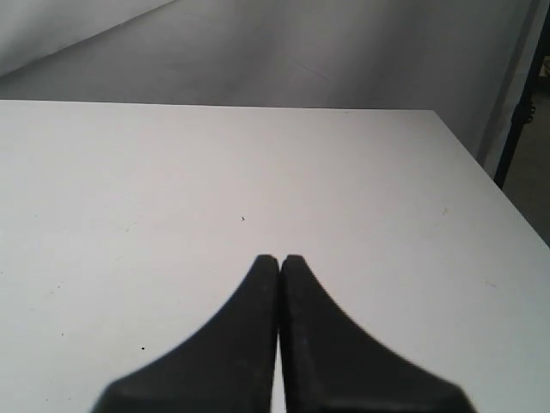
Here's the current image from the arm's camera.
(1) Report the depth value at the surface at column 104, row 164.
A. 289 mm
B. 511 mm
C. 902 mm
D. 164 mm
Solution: B
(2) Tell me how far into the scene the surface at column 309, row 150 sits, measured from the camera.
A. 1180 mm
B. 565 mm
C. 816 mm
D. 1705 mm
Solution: B
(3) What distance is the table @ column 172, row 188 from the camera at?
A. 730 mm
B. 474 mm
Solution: B
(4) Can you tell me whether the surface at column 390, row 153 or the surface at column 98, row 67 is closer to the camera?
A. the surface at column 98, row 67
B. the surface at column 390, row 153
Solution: B
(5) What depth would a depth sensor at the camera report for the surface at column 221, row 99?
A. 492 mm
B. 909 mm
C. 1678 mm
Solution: B
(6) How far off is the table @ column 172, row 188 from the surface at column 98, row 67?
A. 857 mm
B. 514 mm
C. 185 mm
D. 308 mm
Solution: B
